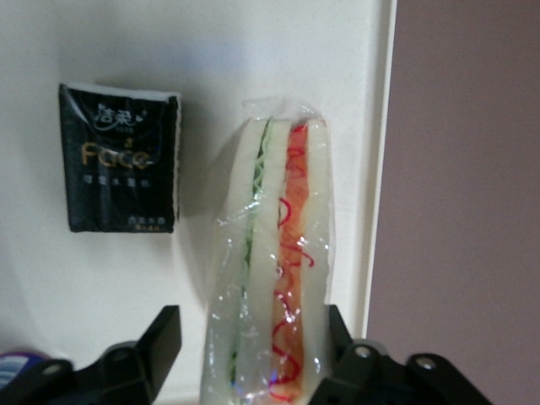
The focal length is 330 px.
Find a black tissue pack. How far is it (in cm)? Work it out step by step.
Position in the image: (119, 161)
Edge pixels: (117, 231), (119, 89)
Size in the image = √((119 − 117)² + (231 − 89)²) = 142 px
Physical size ≈ 7.0 cm
Depth = focal length × physical size ÷ size in the image = 330 × 7.0 ÷ 142 = 16.3 cm
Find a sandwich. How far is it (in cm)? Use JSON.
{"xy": [274, 270], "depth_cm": 13.5}
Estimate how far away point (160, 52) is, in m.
0.174
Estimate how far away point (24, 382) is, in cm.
9.1
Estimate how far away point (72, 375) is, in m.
0.099
